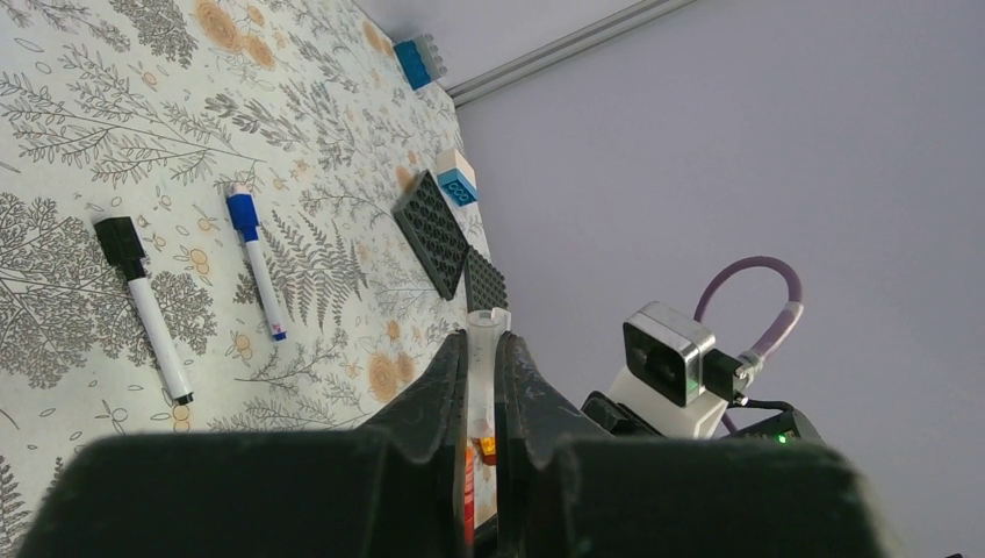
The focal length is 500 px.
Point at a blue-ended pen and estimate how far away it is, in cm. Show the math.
Position in the image: (241, 200)
Endpoints: (236, 187), (278, 340)
Size in the image = sqrt((278 - 236)**2 + (340 - 187)**2) = 159 px
Physical size ~ 11.3 cm
Depth = focal length * physical size / size in the image = 500 * 11.3 / 159 = 35.5 cm
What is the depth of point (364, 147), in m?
0.541
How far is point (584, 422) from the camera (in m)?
0.082
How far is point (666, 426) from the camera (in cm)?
25.7
